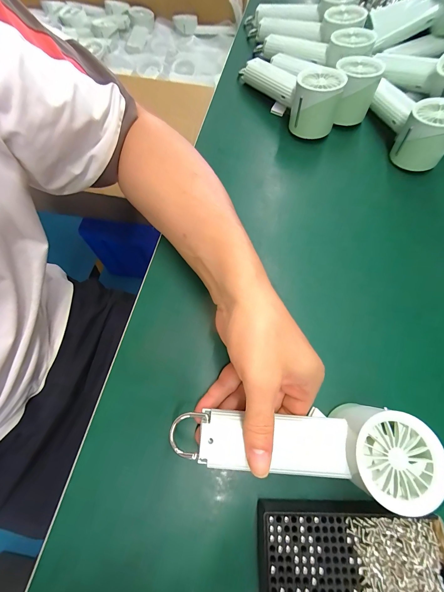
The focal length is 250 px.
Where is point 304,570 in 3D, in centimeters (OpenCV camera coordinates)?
(6.2, 20.4, 18.4)

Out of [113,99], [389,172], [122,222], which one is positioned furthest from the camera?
[122,222]

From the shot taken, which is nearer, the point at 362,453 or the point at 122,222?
the point at 362,453

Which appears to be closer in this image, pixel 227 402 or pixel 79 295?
pixel 227 402

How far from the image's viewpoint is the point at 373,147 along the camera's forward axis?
375 millimetres

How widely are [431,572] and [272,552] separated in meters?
0.115

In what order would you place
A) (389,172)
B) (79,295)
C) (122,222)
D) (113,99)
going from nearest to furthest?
(113,99), (389,172), (79,295), (122,222)

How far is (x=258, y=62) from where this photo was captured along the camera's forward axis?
40.0cm

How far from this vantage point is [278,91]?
36.4 cm

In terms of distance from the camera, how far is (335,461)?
18.8cm

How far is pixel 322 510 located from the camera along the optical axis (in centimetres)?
20.1

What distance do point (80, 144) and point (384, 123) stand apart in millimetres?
423

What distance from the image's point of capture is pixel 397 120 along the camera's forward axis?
33.9 centimetres

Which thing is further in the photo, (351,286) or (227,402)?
(351,286)

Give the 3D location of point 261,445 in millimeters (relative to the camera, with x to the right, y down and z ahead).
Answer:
(27, 104, 172)

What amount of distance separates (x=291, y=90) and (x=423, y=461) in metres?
0.437

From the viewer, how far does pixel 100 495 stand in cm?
21.5

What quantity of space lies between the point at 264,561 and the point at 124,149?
385 millimetres

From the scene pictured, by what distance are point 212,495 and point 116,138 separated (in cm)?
35.2

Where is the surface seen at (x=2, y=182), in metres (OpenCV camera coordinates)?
(-0.194, -0.100, 0.218)

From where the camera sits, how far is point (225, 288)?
0.201 m

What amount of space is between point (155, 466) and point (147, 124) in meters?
0.346

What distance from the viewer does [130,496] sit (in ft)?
0.703
